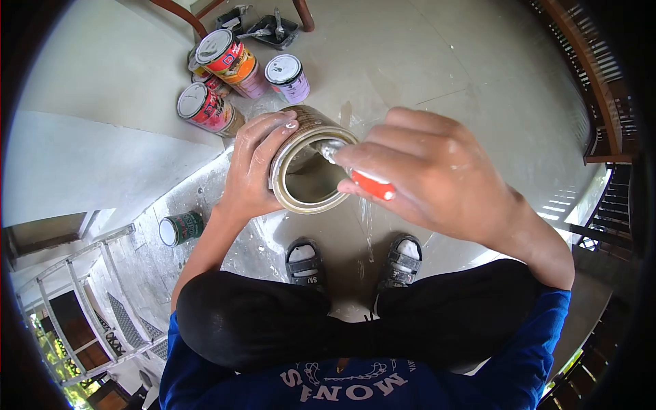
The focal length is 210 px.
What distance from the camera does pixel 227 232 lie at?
0.833 ft

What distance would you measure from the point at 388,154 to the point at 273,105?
60.0 centimetres

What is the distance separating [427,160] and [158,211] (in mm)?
977

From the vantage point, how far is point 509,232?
10.8 centimetres

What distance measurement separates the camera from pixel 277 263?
0.641m

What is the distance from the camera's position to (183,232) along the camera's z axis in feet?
1.809

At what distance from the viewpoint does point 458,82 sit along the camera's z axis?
0.524 meters

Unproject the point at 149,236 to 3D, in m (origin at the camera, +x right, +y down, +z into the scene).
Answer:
(-0.827, 0.152, 0.720)

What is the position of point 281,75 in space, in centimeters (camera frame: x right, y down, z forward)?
(-10.9, -32.4, 44.9)

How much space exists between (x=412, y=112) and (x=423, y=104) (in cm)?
56.0

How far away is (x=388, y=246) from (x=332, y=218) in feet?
0.617

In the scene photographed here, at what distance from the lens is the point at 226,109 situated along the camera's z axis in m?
0.477

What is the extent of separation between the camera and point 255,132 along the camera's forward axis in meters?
0.177

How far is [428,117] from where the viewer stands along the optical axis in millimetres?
112

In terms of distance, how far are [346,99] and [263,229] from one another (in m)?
0.474

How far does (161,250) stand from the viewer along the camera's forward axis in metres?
0.716

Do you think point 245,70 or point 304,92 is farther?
point 304,92

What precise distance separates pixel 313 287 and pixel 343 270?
12.8 centimetres

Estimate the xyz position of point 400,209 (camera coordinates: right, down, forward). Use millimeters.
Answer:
(51, 3, 136)
